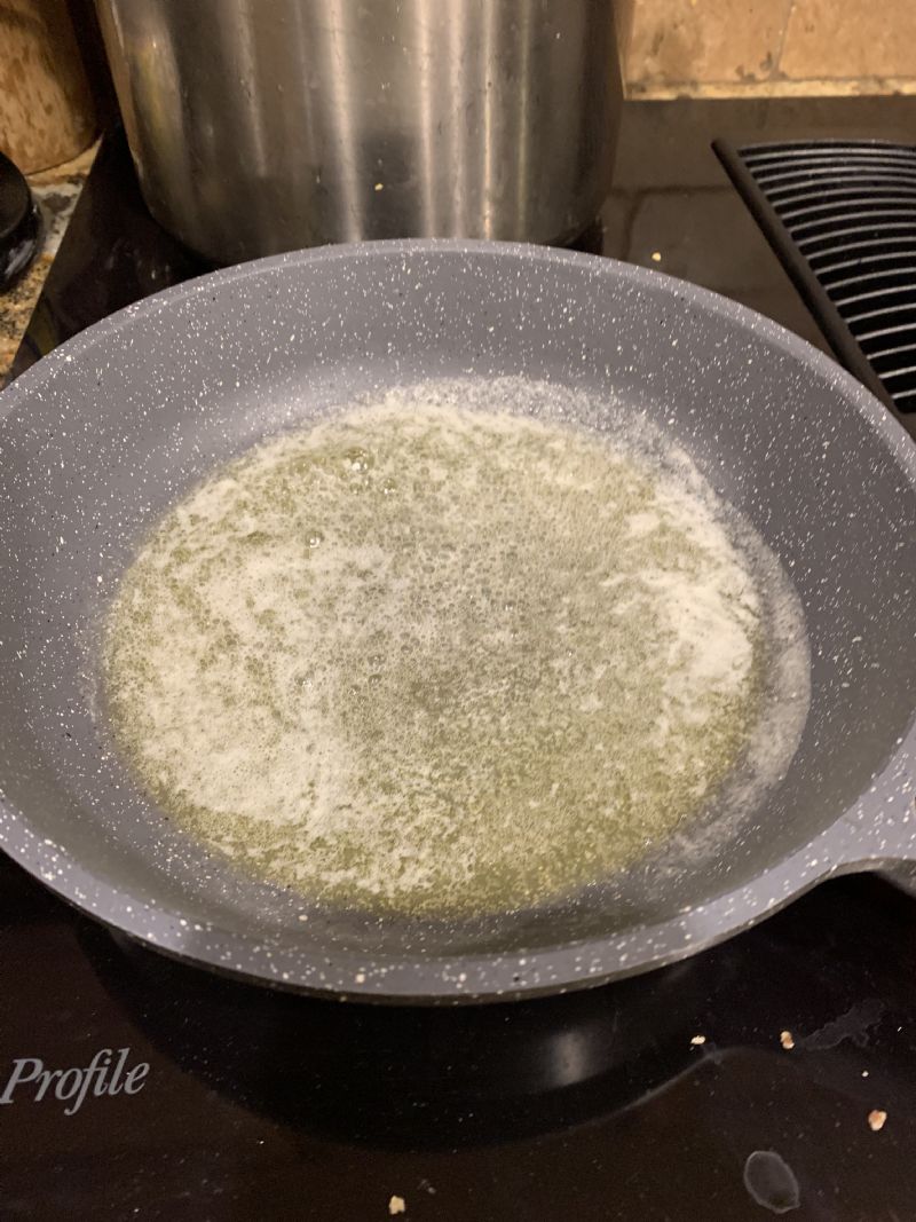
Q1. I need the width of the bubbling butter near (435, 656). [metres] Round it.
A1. approx. 0.18 m

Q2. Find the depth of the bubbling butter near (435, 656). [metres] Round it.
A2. approx. 0.41 m

